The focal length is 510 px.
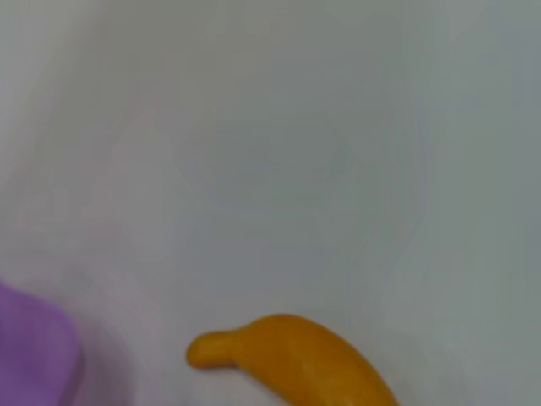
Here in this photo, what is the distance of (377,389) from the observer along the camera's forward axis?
196 mm

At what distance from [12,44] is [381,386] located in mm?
404

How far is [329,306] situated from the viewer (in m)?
0.251

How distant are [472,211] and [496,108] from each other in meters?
0.070

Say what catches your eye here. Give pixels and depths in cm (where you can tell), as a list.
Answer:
- banana (296, 359): 20.7 cm
- plate (34, 352)

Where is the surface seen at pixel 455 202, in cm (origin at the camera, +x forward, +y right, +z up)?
(26.8, 9.3, 0.1)

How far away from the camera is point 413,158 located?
288mm

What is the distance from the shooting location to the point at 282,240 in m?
0.277

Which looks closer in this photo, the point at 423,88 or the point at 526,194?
the point at 526,194

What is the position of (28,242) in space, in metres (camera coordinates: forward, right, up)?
(0.313, -0.150, -0.023)

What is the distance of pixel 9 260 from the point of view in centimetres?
30.9

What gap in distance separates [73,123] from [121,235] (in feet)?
0.359

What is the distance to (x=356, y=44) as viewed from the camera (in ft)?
1.138

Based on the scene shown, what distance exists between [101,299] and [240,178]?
103 mm

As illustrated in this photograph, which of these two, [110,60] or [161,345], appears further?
[110,60]

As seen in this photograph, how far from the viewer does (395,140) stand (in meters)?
0.297

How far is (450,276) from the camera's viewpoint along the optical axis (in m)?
0.247

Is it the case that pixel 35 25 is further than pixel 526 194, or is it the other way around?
pixel 35 25
